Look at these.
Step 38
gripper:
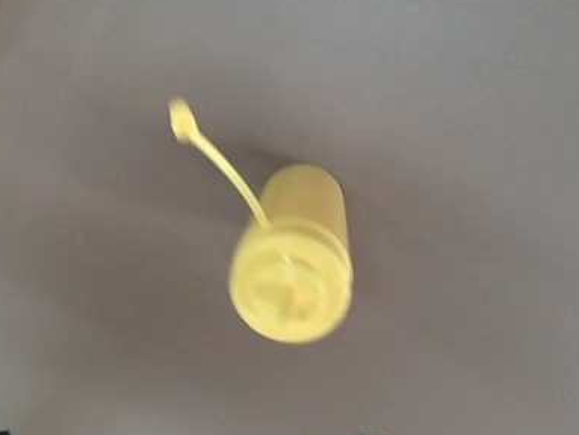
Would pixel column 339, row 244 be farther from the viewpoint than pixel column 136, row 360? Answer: no
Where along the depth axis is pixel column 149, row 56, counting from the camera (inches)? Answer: 16.9
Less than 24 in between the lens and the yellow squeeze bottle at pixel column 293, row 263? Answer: yes
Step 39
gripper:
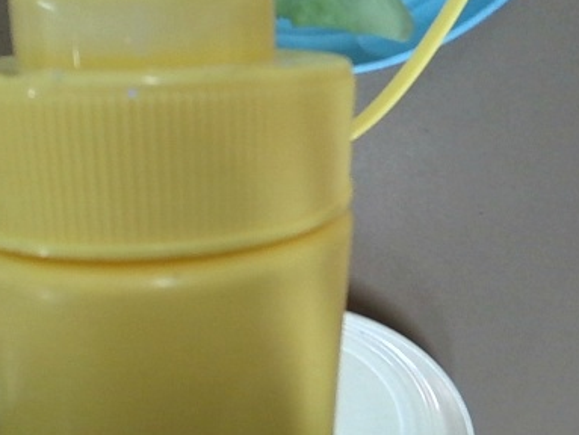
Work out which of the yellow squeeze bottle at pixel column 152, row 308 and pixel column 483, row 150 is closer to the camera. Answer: yellow squeeze bottle at pixel column 152, row 308
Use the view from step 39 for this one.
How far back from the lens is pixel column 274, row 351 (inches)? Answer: 3.1
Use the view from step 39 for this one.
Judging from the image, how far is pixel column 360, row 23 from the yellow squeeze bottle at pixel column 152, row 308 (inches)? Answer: 6.0
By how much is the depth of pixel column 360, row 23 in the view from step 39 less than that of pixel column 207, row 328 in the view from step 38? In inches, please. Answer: 12.0
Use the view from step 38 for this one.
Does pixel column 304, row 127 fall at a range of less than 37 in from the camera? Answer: yes
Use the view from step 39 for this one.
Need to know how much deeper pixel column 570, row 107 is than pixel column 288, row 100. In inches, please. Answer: 7.6
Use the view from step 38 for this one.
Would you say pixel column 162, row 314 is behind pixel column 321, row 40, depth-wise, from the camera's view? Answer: yes
